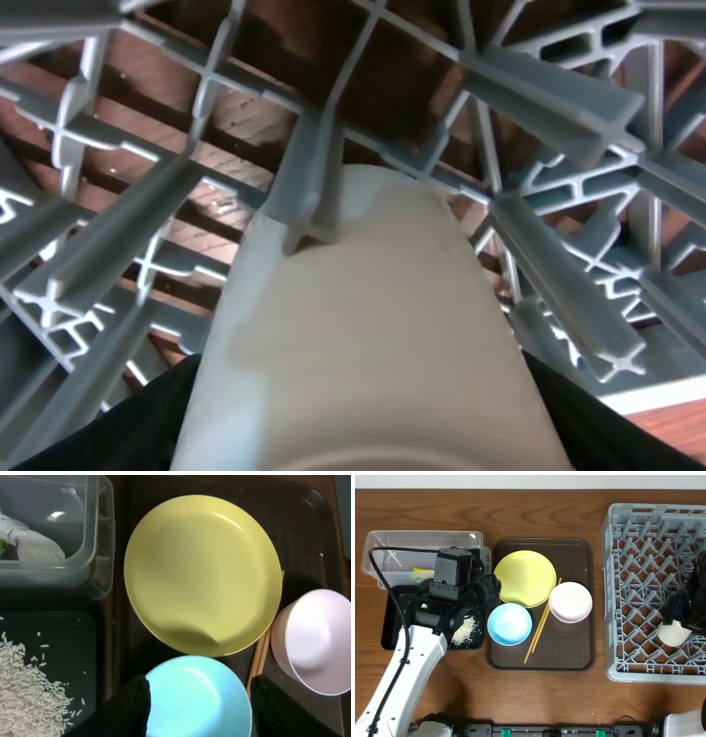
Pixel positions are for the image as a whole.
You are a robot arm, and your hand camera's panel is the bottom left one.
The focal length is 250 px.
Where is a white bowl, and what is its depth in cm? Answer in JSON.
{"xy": [322, 641], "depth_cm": 32.6}
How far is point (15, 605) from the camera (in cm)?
22.2
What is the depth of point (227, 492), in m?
0.32
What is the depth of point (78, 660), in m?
0.24
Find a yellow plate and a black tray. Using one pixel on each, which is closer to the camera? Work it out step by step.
Yellow plate: pixel (201, 573), depth ≈ 29.2 cm
Black tray: pixel (77, 637), depth ≈ 24.1 cm
Compare the depths: 24.1 < 29.2
Closer: black tray
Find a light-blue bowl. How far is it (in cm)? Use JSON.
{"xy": [193, 686], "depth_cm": 26.7}
